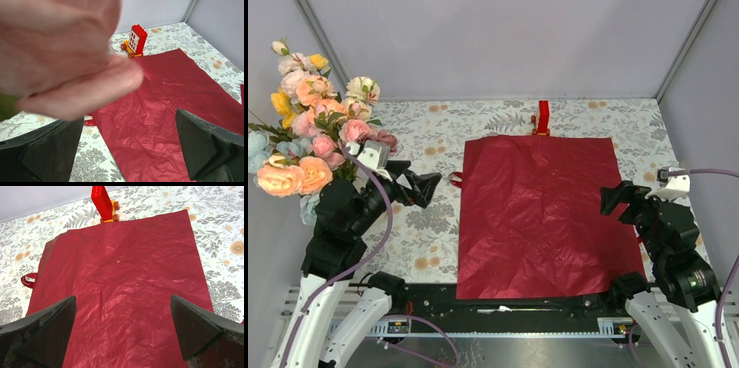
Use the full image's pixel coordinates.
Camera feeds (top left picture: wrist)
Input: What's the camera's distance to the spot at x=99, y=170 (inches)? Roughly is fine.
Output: 16 in
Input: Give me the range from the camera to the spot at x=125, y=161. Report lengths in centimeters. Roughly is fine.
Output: 44 cm
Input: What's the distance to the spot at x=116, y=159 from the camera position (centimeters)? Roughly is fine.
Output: 44 cm
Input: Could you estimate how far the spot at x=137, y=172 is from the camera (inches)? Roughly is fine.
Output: 17 in
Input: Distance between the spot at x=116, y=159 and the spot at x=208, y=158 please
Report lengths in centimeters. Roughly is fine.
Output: 39 cm
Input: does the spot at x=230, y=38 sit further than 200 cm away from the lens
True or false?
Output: false
